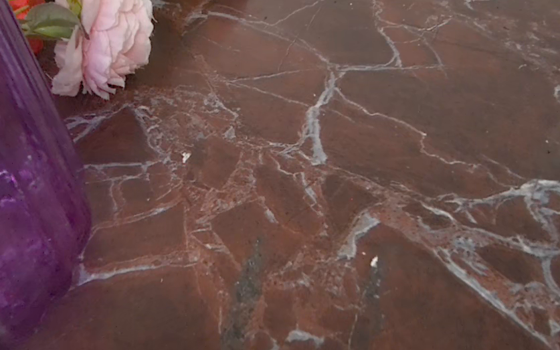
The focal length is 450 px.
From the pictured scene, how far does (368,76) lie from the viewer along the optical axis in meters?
0.298

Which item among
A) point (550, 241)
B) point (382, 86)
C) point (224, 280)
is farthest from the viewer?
point (382, 86)

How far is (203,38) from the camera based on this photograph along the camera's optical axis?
0.954 feet

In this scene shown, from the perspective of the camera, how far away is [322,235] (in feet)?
0.718

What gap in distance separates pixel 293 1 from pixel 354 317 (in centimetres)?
22.7

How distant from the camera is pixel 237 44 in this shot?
0.961ft

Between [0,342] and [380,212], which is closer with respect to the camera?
[0,342]

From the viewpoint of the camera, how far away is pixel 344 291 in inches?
8.08

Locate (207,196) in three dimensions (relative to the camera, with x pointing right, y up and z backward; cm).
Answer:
(-3.7, -0.9, -21.9)

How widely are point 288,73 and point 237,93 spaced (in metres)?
0.038

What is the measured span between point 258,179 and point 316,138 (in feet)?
0.149

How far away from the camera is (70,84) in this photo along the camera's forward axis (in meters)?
0.222

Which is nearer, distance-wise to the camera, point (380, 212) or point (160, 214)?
point (160, 214)

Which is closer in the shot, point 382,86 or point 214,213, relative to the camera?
point 214,213

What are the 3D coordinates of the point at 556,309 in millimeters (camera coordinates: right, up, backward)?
(120, -54, -222)

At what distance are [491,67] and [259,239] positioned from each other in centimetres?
21.9

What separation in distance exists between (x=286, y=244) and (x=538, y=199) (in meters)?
0.143

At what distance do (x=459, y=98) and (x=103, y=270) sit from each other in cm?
23.4

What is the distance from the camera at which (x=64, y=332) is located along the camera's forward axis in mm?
169

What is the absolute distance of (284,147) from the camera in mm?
247

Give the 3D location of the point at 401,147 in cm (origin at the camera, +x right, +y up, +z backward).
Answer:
(6.6, 1.5, -26.4)

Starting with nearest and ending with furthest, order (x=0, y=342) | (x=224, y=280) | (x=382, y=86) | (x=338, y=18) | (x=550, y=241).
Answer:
(x=0, y=342), (x=224, y=280), (x=550, y=241), (x=382, y=86), (x=338, y=18)

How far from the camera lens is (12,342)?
0.161 metres
